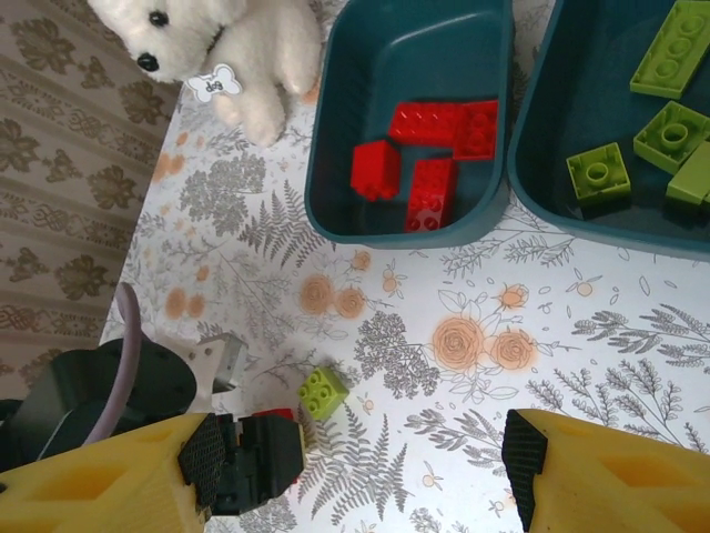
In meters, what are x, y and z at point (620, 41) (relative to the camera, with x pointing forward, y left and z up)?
(0.317, -0.195, 0.166)

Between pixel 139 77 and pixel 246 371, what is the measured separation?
1.657 feet

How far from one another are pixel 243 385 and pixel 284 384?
0.054m

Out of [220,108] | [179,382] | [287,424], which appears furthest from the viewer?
[220,108]

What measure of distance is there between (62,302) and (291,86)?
455 mm

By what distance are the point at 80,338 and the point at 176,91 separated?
41.9 centimetres

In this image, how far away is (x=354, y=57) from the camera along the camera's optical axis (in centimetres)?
41.1

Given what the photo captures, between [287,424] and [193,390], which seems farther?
[287,424]

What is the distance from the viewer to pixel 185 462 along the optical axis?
7.5 cm

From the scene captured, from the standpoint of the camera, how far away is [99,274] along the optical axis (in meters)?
0.656

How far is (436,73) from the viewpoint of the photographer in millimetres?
399

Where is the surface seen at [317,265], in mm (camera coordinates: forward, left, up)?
(425, 40, 0)

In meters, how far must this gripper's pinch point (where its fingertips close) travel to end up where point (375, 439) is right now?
0.278

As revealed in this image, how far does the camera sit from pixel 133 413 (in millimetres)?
205

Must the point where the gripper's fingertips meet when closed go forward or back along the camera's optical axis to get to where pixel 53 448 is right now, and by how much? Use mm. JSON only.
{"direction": "forward", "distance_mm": 101}

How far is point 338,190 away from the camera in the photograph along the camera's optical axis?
387mm

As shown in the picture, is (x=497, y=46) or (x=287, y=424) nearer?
(x=287, y=424)

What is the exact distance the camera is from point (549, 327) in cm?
30.1

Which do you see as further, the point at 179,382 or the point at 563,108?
the point at 563,108

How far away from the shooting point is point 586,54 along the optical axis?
1.053 feet

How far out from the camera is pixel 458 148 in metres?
0.346

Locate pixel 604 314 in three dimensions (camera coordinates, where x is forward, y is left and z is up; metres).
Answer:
(0.285, -0.163, -0.032)

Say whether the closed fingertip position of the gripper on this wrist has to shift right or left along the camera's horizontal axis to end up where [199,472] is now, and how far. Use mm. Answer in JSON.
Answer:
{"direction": "left", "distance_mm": 31}

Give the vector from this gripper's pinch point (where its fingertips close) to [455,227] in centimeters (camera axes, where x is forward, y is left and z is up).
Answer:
(19.3, -6.3, 6.1)

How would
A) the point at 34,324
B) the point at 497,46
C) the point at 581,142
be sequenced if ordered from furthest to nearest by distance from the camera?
1. the point at 34,324
2. the point at 497,46
3. the point at 581,142

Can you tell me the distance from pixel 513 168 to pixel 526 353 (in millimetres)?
130

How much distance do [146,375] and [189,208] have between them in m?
0.377
